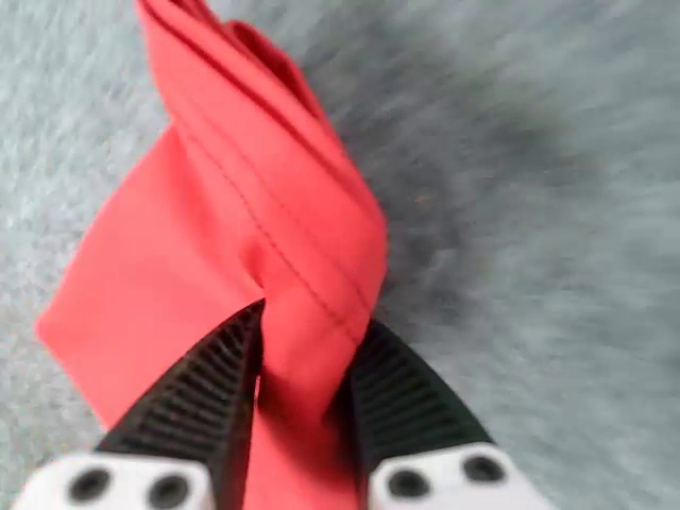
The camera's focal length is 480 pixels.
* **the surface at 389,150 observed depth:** 157mm
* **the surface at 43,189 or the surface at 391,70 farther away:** the surface at 43,189
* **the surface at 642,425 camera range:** 147mm
